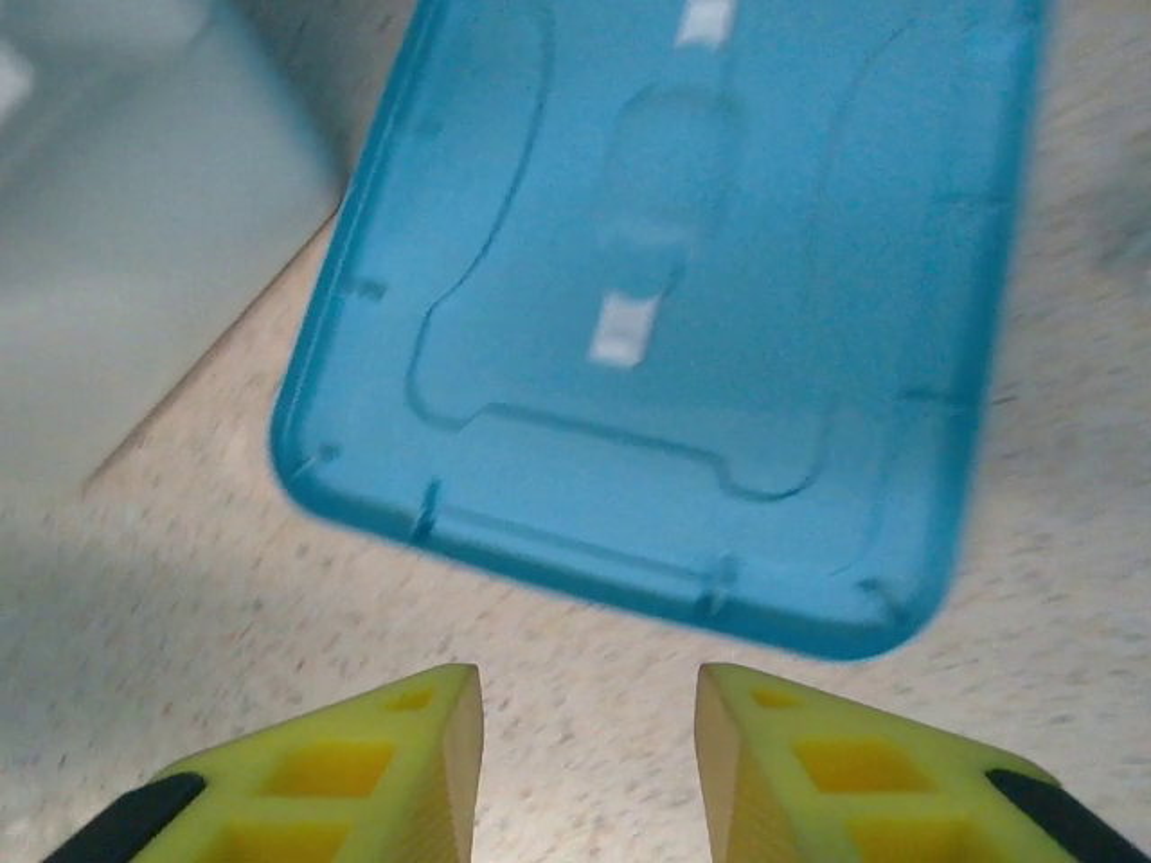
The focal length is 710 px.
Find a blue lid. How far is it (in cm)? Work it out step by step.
Position in the image: (644, 346)
Endpoints: (339, 225), (991, 338)
Span in the image = sqrt((991 - 339)^2 + (338 - 225)^2) = 662 px
Real span: about 24.9 cm
Distance = focal length * real span / span in the image = 710 * 24.9 / 662 = 26.7 cm
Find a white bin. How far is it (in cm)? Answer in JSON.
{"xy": [169, 175], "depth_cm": 22.3}
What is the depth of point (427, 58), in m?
0.308
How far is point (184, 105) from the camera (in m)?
0.212
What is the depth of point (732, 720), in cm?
7.3
